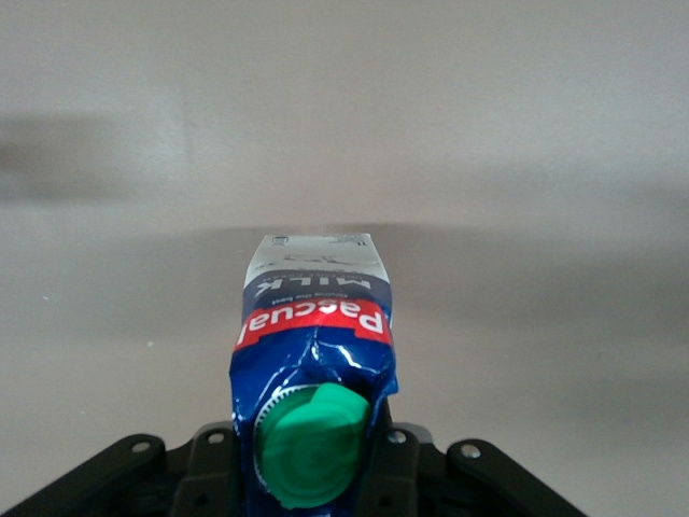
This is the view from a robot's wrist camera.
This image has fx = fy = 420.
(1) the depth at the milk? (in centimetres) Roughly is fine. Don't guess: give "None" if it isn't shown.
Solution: Approx. 12 cm
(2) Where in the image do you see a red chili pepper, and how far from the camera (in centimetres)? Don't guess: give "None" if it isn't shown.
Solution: None
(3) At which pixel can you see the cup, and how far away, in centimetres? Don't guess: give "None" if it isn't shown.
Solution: None
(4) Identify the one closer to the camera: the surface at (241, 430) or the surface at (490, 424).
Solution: The surface at (241, 430)
